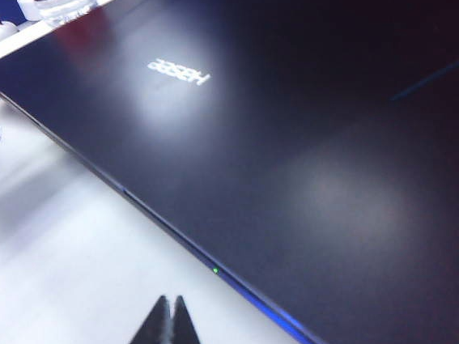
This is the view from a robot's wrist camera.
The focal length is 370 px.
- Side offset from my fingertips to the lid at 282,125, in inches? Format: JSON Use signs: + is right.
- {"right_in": 1.6}
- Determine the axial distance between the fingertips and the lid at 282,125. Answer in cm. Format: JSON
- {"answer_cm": 8.7}
